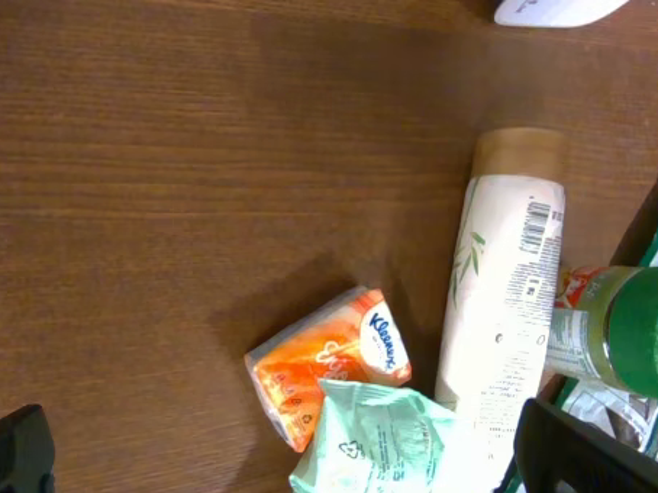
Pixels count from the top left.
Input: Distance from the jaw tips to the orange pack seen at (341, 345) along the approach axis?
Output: 0.115 metres
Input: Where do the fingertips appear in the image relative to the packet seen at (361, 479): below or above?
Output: above
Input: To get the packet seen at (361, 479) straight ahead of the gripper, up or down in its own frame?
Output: down
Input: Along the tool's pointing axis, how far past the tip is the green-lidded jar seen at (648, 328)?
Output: 0.112 metres
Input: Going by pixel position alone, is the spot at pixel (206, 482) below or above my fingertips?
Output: below
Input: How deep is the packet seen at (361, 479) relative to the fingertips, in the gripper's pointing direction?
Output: 0.077 metres
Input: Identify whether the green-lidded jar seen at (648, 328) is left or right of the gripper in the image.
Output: right
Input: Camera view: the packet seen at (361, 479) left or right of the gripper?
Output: right
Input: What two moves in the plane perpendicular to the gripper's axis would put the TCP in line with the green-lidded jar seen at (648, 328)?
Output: right: 0.170 metres, down: 0.051 metres
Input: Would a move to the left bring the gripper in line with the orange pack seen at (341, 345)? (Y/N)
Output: N
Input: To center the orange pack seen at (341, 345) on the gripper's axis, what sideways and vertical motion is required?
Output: right: 0.027 metres, down: 0.063 metres
